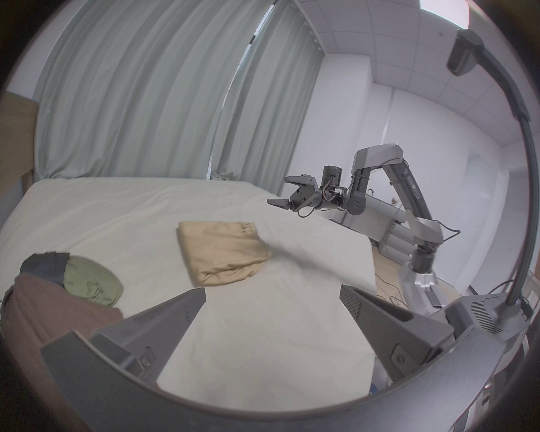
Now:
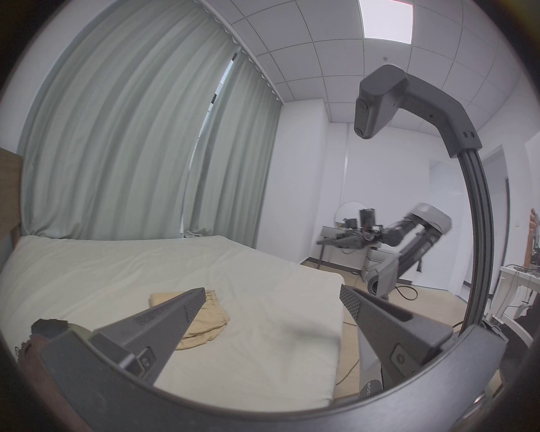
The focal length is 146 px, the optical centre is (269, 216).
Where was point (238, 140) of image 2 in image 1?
[275, 84]
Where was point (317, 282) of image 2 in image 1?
[348, 238]
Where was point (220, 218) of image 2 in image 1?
[249, 163]
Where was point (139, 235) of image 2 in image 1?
[165, 173]
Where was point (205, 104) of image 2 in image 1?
[244, 42]
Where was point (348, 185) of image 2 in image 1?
hidden
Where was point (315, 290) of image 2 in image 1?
[347, 244]
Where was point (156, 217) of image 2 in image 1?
[184, 154]
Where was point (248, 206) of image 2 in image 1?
[278, 155]
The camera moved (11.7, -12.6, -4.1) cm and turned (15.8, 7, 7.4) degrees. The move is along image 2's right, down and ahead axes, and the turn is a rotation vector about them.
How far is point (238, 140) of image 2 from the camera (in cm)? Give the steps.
In image 1: (275, 84)
Lens distortion: too large to triangulate
Depth ≈ 171.7 cm
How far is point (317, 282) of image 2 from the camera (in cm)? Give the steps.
In image 1: (348, 238)
Lens distortion: too large to triangulate
Depth ≈ 93.4 cm
